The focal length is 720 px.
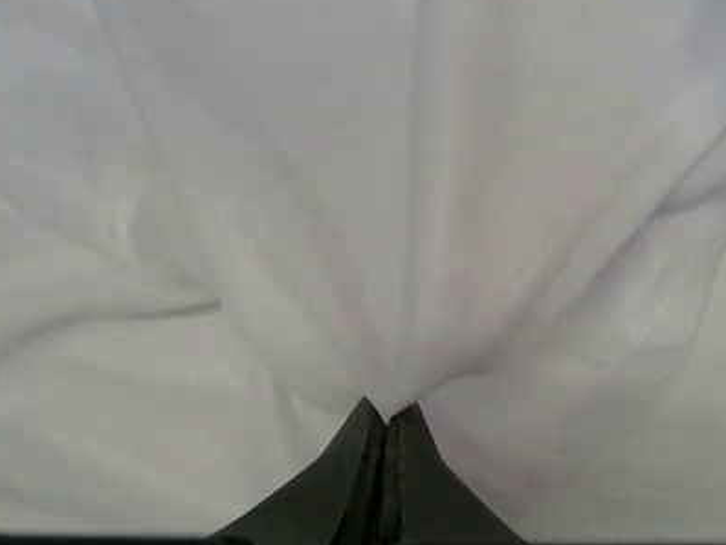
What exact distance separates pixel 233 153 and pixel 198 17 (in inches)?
1.96

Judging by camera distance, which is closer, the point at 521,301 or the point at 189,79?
the point at 521,301

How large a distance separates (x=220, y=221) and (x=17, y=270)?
7.9 cm

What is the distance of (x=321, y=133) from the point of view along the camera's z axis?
25.5 centimetres

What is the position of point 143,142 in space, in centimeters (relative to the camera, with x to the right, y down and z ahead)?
(-7.6, -4.5, 26.1)

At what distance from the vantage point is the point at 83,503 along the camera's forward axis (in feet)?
0.85

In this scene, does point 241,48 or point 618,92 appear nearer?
point 618,92

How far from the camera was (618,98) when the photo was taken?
0.24 metres

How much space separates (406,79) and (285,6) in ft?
0.16

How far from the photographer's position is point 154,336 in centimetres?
26.1

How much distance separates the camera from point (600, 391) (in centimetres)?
23.3

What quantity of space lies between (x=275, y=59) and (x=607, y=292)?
13.9 centimetres

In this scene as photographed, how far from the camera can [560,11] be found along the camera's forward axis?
24.3 cm

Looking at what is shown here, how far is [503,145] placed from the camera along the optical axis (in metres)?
0.24

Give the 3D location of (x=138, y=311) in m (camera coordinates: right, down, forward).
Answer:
(-0.079, 0.014, 0.260)

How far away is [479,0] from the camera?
0.797 ft

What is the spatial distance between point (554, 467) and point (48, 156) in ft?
0.68

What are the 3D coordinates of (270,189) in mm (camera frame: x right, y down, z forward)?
(-31, -28, 253)

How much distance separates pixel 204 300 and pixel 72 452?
0.07 m

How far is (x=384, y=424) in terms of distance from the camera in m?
0.13
